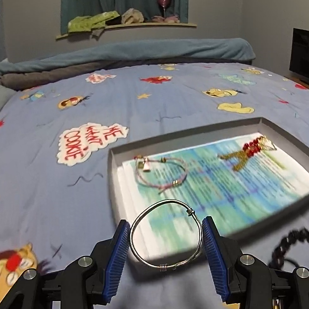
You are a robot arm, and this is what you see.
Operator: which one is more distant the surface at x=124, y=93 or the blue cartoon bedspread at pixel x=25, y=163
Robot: the surface at x=124, y=93
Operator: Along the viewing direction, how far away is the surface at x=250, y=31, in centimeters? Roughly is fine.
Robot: 185 cm
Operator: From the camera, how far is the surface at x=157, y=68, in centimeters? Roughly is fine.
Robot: 98 cm
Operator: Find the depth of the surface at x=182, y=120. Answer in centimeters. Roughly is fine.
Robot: 42 cm
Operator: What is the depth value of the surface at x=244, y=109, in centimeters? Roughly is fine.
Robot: 46 cm
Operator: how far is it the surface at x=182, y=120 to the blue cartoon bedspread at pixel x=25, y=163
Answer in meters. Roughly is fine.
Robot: 0.34 m
